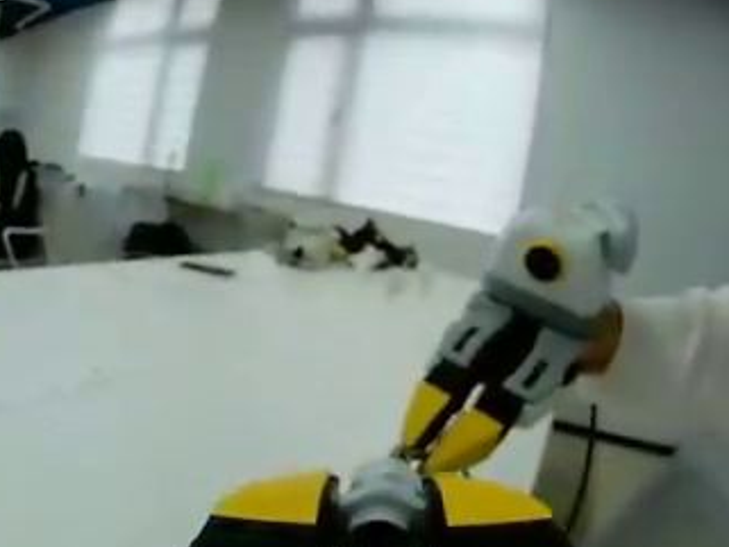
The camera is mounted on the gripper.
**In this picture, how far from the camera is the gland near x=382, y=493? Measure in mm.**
I'd estimate 101 millimetres.

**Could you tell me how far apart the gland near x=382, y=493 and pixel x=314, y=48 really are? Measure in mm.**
Straight line: 2958 millimetres.

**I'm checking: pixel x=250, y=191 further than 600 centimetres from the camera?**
No

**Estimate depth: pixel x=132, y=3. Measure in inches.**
130.1 inches or so.

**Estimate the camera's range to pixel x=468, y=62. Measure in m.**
About 2.339 metres from the camera.

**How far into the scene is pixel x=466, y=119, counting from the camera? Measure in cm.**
Estimated at 237.5 centimetres.

